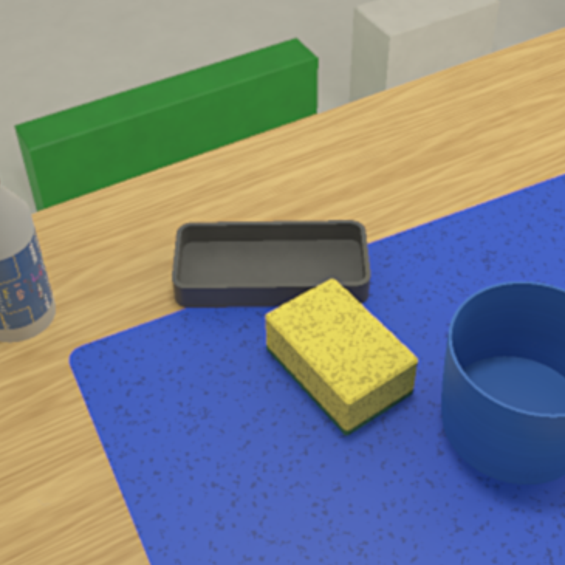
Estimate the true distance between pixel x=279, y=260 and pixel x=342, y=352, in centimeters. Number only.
14.1
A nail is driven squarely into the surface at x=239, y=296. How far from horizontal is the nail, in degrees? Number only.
0
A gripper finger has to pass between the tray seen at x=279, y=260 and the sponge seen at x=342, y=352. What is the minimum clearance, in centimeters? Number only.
0.7
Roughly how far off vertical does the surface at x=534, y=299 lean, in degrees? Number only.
1
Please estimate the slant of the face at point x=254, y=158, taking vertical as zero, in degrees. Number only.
90
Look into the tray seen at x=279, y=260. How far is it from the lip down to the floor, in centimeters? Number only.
2.0
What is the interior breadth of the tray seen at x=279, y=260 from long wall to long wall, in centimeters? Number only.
6.8
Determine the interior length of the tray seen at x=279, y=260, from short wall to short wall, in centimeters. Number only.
15.1
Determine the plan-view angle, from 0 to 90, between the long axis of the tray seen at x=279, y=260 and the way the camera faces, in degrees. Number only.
90
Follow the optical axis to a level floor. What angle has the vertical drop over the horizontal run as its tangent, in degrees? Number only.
47
